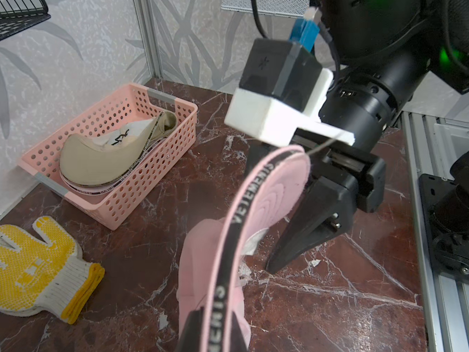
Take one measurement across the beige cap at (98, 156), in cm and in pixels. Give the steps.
True size ≈ 17.9 cm
Edges: (59, 168), (163, 138)
Apparent size = √((163 − 59)² + (168 − 138)²) = 108 px
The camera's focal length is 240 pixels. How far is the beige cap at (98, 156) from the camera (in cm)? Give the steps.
Depth = focal length × true size / apparent size = 240 × 17.9 / 108 = 39.8 cm
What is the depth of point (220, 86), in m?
0.77
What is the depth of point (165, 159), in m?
0.48
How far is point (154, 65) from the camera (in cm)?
78.3
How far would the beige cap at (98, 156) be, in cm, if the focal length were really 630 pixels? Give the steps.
Depth = focal length × true size / apparent size = 630 × 17.9 / 108 = 104.4 cm
